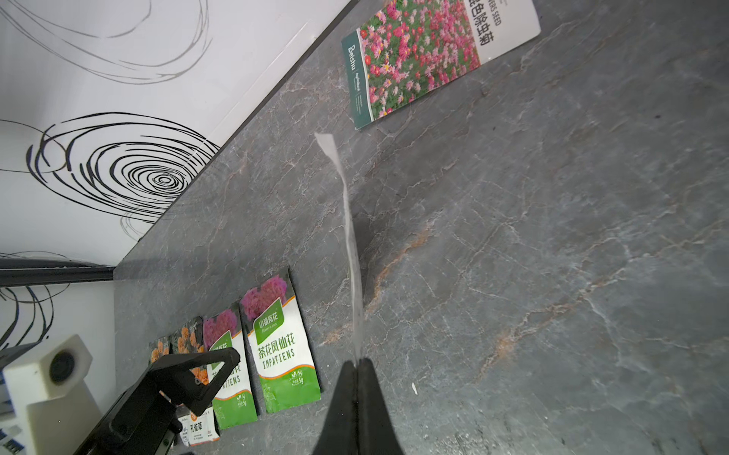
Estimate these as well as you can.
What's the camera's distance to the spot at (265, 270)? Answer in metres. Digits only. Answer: 0.351
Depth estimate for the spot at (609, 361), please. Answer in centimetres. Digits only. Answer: 16.1
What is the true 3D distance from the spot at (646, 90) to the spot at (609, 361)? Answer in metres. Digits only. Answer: 0.163
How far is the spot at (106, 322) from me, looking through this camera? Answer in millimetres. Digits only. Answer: 688
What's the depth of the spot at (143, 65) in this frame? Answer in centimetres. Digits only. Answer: 33.5
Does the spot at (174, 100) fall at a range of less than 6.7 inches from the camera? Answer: no
